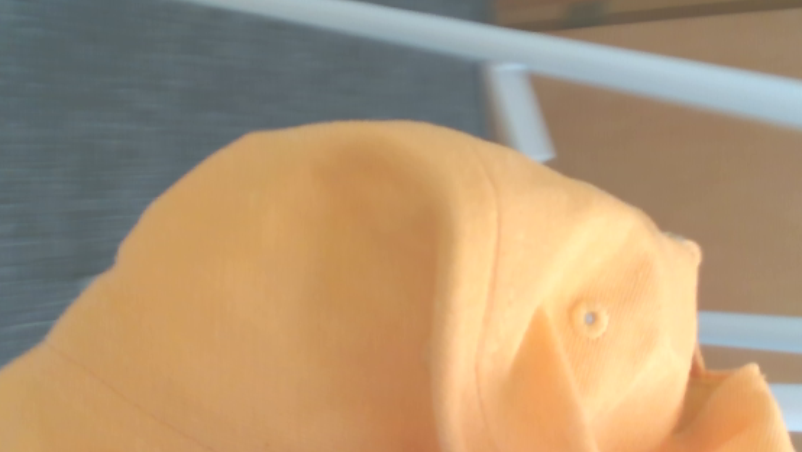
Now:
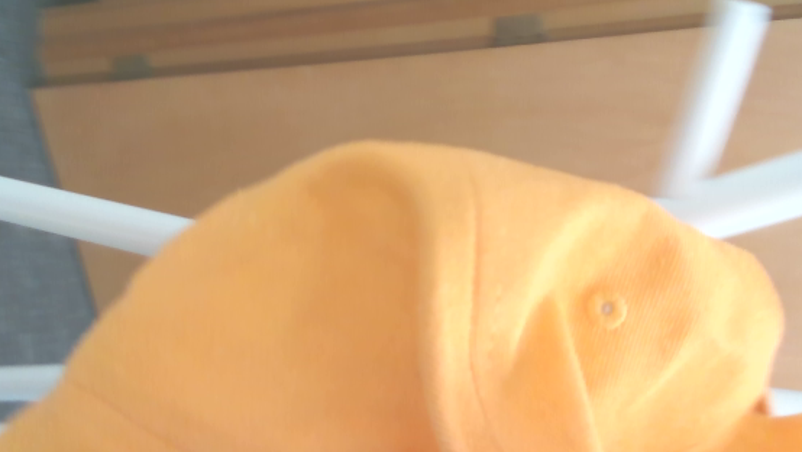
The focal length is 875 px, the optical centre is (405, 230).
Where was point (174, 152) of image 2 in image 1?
[623, 103]
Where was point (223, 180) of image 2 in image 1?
[674, 133]
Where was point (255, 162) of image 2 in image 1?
[714, 116]
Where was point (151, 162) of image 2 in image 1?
[596, 112]
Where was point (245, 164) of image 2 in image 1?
[702, 117]
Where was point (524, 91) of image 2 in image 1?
out of view
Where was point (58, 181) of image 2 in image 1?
[498, 127]
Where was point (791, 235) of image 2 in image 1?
out of view
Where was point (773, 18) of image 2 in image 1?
out of view
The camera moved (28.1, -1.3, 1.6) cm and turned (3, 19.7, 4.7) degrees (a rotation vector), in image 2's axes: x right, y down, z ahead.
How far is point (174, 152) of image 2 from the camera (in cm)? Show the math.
Match in image 1: (623, 103)
Lens distortion: small
With the camera's turn undone = (623, 103) rotated by (-3, -19.7, -4.7) degrees = (308, 148)
Disparity in x = 308 − 174 = 134 px
Pixels from centre = 308 − 405 = -97 px
Depth = (focal length × move right − pixels from centre × move ahead) ÷ disparity = (875 × 28.1 − (-97) × 1.6) ÷ 134 = (24587.5 − (-155.2)) ÷ 134 = 24742.7 ÷ 134 = 184.6 cm
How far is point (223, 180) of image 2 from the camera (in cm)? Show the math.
Match in image 1: (674, 133)
Lens distortion: small
With the camera's turn undone = (674, 133) rotated by (-3, -19.7, -4.7) degrees = (358, 174)
Disparity in x = 358 − 223 = 135 px
Pixels from centre = 358 − 405 = -47 px
Depth = (focal length × move right − pixels from centre × move ahead) ÷ disparity = (875 × 28.1 − (-47) × 1.6) ÷ 135 = (24587.5 − (-75.2)) ÷ 135 = 24662.7 ÷ 135 = 182.7 cm
